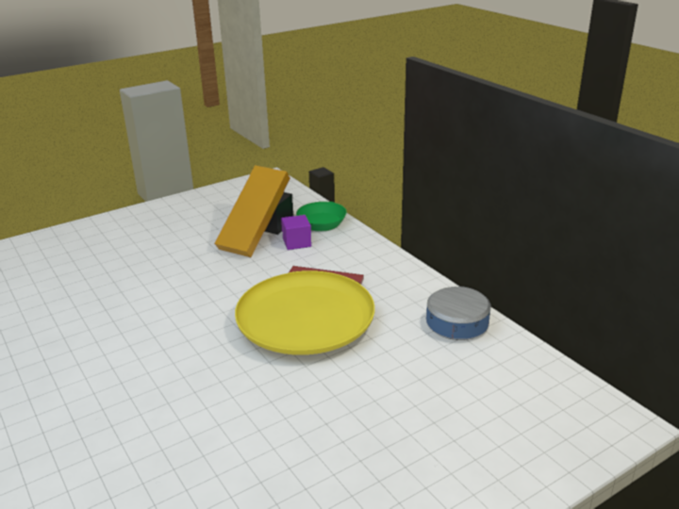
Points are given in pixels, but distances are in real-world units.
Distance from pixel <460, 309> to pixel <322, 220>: 37.9 centimetres
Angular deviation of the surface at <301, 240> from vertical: 0 deg
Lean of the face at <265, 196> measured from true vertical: 58 deg
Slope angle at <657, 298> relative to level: 90 deg
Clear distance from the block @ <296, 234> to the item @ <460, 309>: 25.8 centimetres
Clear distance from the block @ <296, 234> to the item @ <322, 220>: 0.9 centimetres
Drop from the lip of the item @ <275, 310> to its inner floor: 1.7 centimetres
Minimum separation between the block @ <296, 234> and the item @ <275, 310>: 10.4 centimetres
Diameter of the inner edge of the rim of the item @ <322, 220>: 8.5 centimetres
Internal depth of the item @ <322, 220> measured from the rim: 1.7 centimetres
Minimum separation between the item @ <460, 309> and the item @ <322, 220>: 27.3 centimetres
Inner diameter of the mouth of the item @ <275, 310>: 18.7 centimetres
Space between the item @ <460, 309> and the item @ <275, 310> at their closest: 7.0 centimetres
